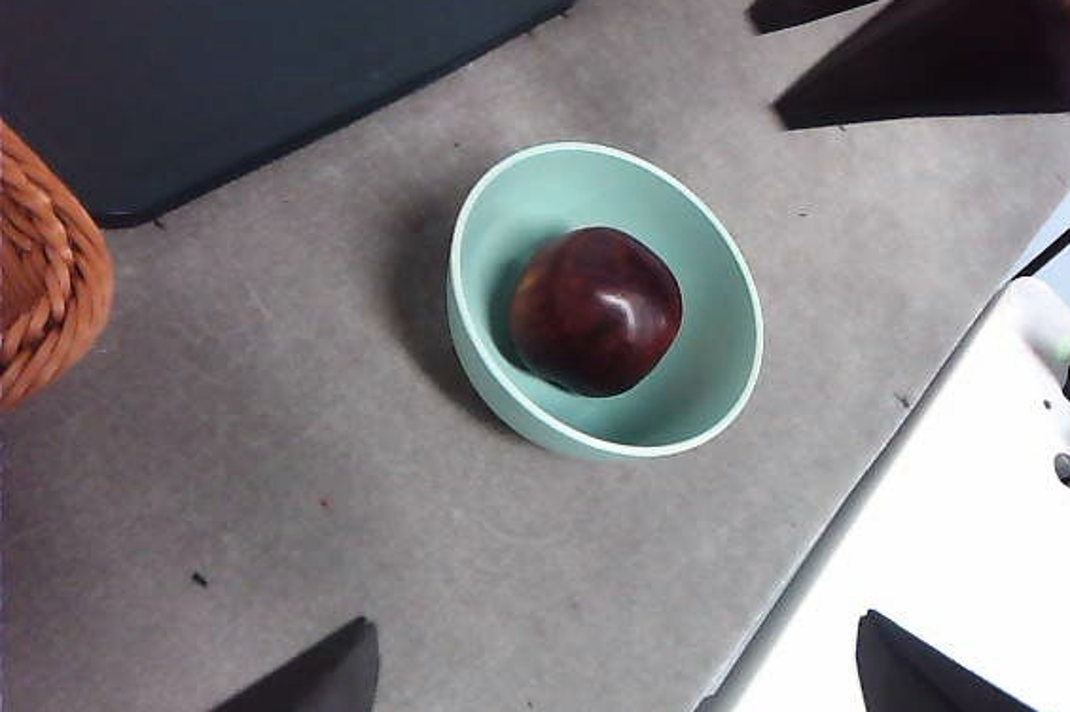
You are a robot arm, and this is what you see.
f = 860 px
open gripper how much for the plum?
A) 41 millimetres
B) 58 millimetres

B)

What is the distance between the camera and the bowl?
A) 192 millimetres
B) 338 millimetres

B)

